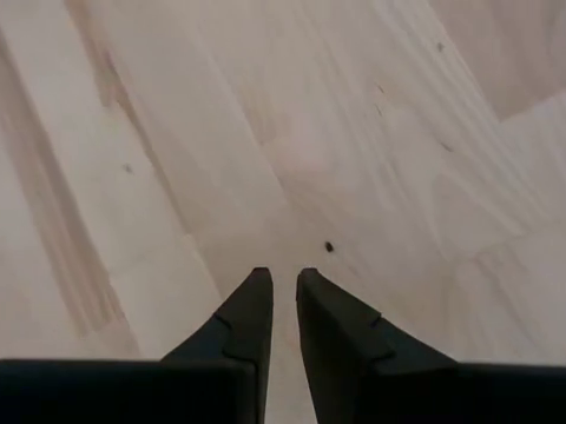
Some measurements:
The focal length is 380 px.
Please report the distance between the lens and the point at (258, 276). Answer in a sentence. Answer: The point at (258, 276) appears at a camera distance of 9.6 centimeters.
Work out how far the point at (223, 266) is from the camera's viewpoint. Answer in a sentence. Answer: The z-distance from the camera to the point at (223, 266) is 17.1 centimeters.
How far off is the point at (252, 258) from whoever took this picture? Answer in a sentence. Answer: The estimated depth of the point at (252, 258) from the camera is 17.0 centimeters.
distance the point at (223, 266) and the point at (202, 138)
Answer in a sentence. Answer: The distance separating the point at (223, 266) and the point at (202, 138) is roughly 6.0 centimeters.
What's the z-distance of the point at (135, 352) from the camera? Answer in a sentence. Answer: Along the camera's viewing axis, the point at (135, 352) is 17.3 centimeters out.
how far away is the point at (132, 106) from the camera in this shot
Answer in a sentence. Answer: The point at (132, 106) is at a depth of 17.9 centimeters.
